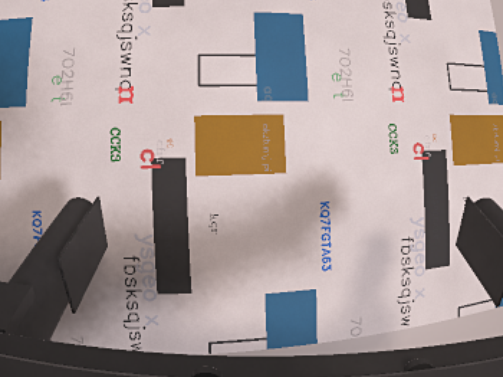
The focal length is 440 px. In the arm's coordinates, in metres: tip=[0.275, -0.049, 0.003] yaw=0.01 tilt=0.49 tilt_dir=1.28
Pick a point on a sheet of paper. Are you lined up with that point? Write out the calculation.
Sheet of paper: at (200, 111)
Spot straight below the gripper: (257, 216)
Gap right in the image ≈ -0.024 m
Gap up in the image ≈ 0.041 m
Image right, in the arm's axes = (cos(yaw), sin(yaw)) = (cos(0.01), sin(0.01)) = (1.000, 0.010)
Image up, in the arm's axes = (-sin(yaw), cos(yaw)) = (-0.010, 1.000)
Move = gap right × image right + gap up × image up = -0.024 × (1.000, 0.010) + 0.041 × (-0.010, 1.000) = (-0.024, 0.041) m
Goal = tip + move = (0.275, -0.049) + (-0.024, 0.041) = (0.251, -0.008) m
Distance to move = √((-0.024)² + 0.041²) = 0.048 m
Lined up (within 0.02 m)? 0.048 ≥ 0.02, so no
